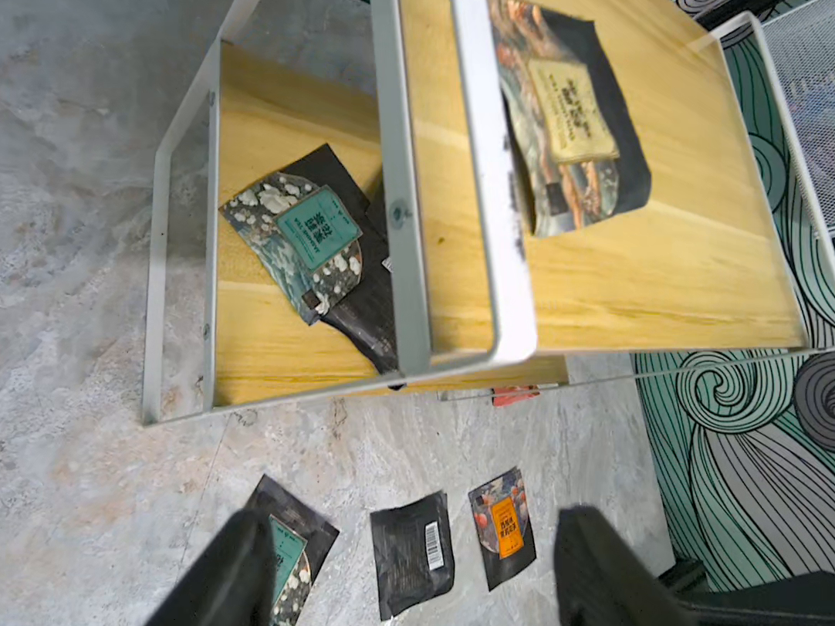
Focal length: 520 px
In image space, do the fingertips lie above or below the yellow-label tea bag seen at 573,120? below
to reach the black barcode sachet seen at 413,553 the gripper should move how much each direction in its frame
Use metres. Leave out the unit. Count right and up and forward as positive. (-0.002, -0.365, +0.240)
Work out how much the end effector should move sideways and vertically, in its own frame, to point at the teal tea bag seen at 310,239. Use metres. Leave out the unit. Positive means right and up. (-0.061, -0.049)
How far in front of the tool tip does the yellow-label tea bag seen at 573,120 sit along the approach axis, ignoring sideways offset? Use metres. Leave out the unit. 0.122
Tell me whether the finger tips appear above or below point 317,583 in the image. above
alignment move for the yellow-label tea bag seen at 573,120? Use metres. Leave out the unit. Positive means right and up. (+0.057, +0.039)
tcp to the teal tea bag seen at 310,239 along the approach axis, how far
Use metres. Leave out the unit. 0.207
